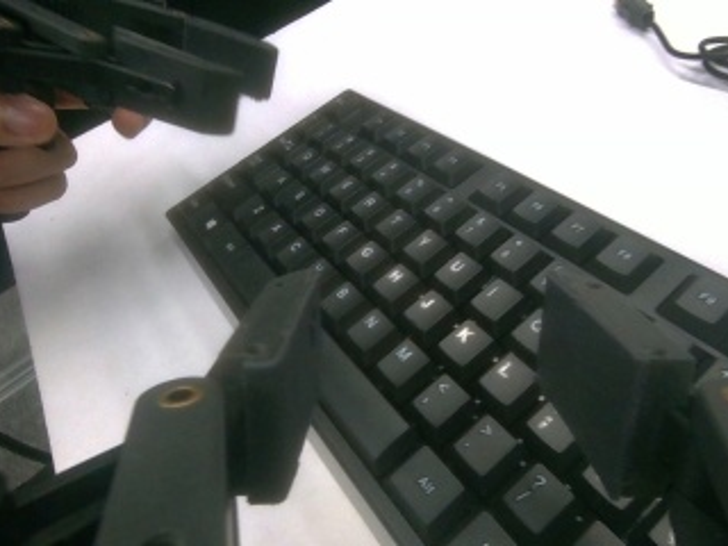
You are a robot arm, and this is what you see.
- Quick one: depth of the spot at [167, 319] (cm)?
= 23.6
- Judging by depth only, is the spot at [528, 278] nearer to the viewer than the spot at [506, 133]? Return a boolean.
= true
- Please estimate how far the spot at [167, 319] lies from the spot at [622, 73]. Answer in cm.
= 26.9
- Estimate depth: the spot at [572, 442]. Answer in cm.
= 13.1
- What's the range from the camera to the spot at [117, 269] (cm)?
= 27.1
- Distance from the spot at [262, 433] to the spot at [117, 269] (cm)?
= 23.3
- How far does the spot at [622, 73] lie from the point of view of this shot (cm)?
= 26.3
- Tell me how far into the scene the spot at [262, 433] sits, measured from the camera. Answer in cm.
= 7.2
